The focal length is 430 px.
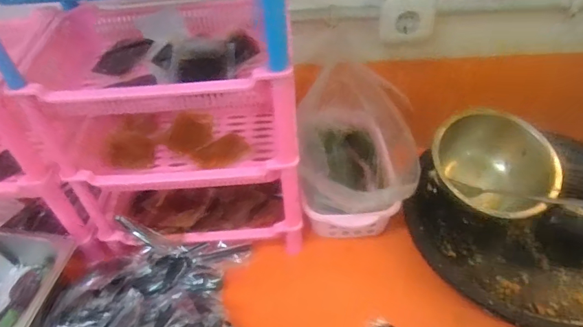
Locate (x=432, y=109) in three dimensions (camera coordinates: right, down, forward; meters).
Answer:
(0.261, -0.101, 0.809)

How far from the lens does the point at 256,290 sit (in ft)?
2.12

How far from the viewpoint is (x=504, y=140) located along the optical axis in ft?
2.05

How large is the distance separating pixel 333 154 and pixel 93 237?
15.23 inches

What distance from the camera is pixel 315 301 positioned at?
2.144 ft

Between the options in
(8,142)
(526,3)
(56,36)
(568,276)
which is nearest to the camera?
(8,142)

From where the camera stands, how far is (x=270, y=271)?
2.147 feet

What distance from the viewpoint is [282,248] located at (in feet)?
2.18

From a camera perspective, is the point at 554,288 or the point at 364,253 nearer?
the point at 554,288

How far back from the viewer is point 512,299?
550mm

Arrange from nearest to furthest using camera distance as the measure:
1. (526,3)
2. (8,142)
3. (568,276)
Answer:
(8,142) < (568,276) < (526,3)

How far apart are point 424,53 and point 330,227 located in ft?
1.10

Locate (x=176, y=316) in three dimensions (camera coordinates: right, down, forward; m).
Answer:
(-0.135, 0.178, 0.502)

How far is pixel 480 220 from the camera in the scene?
64.6 centimetres

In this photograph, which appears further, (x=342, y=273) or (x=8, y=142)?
(x=342, y=273)

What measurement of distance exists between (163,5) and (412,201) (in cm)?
44.5

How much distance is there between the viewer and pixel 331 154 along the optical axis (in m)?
0.70

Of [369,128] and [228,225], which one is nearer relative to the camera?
[228,225]

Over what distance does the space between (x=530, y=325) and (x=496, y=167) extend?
24.3 centimetres

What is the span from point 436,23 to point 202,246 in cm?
50.4

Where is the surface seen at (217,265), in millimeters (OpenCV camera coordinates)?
(-109, 150, 633)

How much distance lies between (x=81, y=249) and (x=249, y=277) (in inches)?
9.49

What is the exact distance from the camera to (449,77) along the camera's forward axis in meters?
0.76
